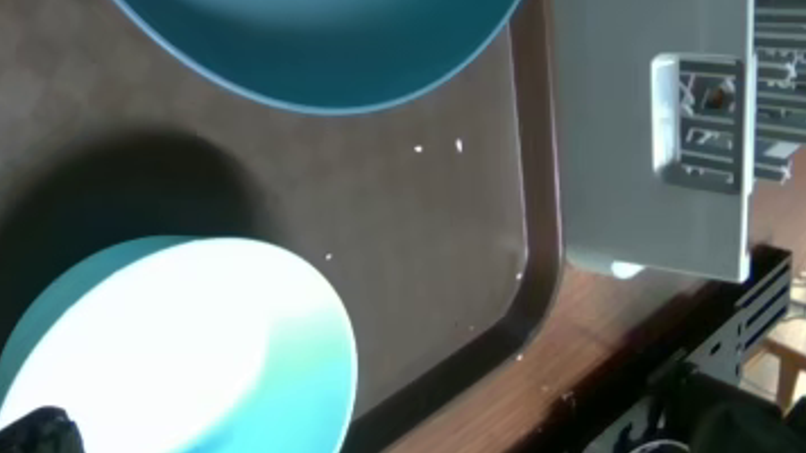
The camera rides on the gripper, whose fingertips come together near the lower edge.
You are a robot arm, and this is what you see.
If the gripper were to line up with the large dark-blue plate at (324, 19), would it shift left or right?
Should be left.
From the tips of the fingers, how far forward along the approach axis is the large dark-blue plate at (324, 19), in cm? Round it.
About 20 cm.
